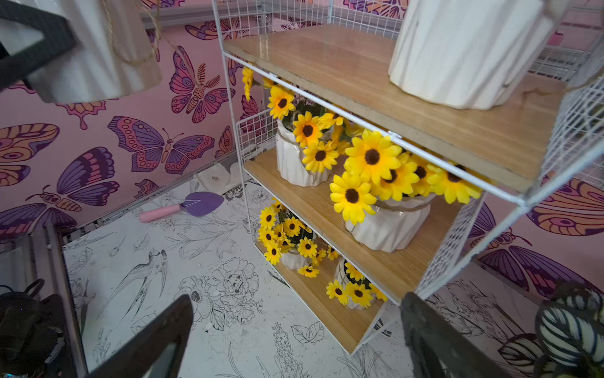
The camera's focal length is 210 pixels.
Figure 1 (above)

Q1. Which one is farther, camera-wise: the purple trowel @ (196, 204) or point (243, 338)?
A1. The purple trowel @ (196, 204), by depth.

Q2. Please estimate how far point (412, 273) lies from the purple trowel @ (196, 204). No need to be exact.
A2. Roughly 55 centimeters in a straight line.

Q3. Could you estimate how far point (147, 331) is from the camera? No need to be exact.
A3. 7 centimeters or so.

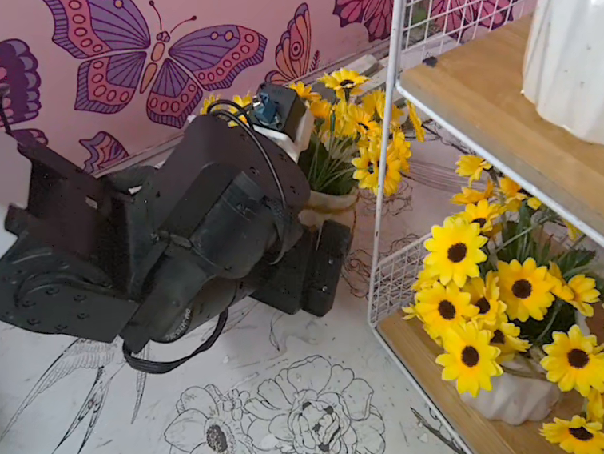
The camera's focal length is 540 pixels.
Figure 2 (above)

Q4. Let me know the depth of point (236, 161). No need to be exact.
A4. It's roughly 27 centimeters from the lens.

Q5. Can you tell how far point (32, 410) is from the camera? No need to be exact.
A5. Approximately 46 centimeters.

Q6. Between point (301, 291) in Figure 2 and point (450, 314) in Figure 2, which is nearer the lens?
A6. It's point (450, 314) in Figure 2.

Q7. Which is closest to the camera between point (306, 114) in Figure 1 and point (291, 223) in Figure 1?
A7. It looks like point (306, 114) in Figure 1 is nearer.

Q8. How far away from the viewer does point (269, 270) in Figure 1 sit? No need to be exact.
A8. Maybe 50 centimeters.

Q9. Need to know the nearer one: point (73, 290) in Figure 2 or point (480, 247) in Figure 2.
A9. That would be point (73, 290) in Figure 2.

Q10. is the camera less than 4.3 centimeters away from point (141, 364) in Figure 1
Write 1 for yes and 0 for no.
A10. 0

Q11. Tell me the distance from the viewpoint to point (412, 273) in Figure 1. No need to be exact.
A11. It's about 23 centimeters away.

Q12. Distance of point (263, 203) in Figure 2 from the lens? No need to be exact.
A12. About 28 centimeters from the camera.

